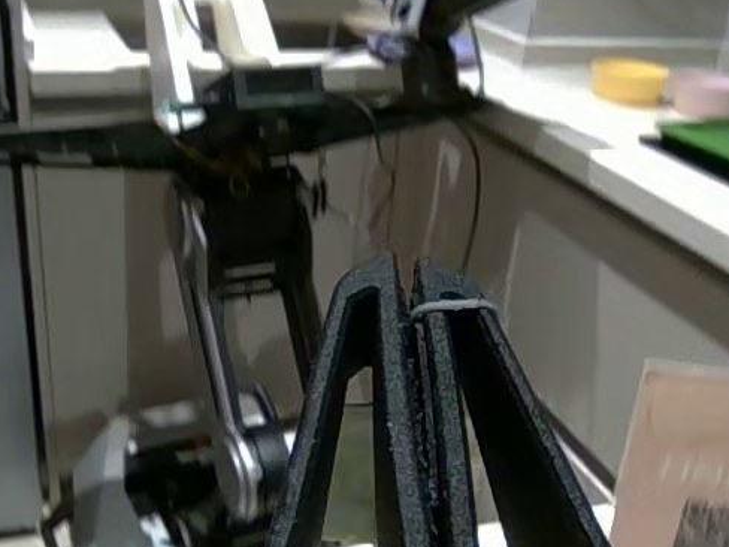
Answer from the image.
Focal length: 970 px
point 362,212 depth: 1.81 m
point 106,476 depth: 1.53 m
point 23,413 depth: 1.74 m
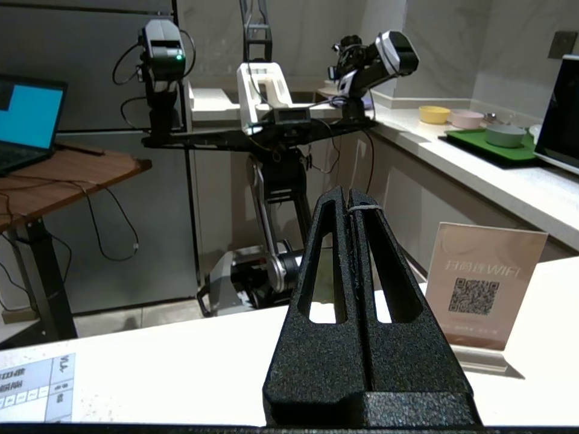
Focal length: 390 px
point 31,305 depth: 1.56 m
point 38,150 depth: 1.10 m
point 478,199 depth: 1.00 m
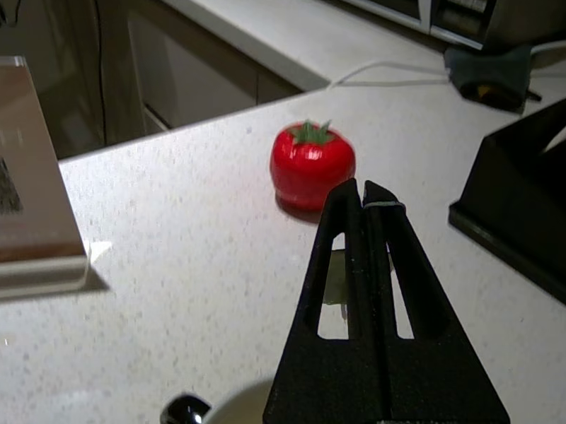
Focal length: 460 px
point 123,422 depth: 0.27 m
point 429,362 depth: 0.08 m
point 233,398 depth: 0.18 m
